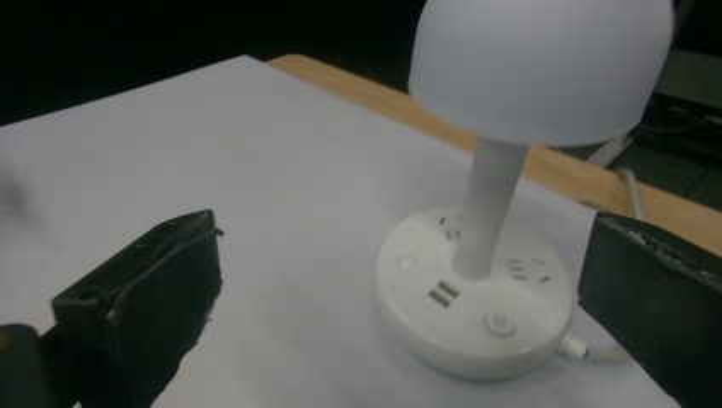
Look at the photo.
**Question:** For the spot located at x=498, y=323 and the spot at x=653, y=133, which is farther from the camera?
**Answer:** spot at x=653, y=133

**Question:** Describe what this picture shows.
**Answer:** A white lamp with sockets and a power button on its round base stands on a white surface between the two dark jaws of a gripper.

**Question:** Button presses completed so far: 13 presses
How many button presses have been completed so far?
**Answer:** 13 presses

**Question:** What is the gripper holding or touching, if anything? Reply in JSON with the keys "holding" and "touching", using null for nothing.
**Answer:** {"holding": null, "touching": null}

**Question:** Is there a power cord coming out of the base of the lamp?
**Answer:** Yes, a pale cord comes out of the side of the base.

**Question:** From where this photo was taken, how far away is the spot at x=666, y=334 in inches? Roughly is fine.
**Answer:** 3

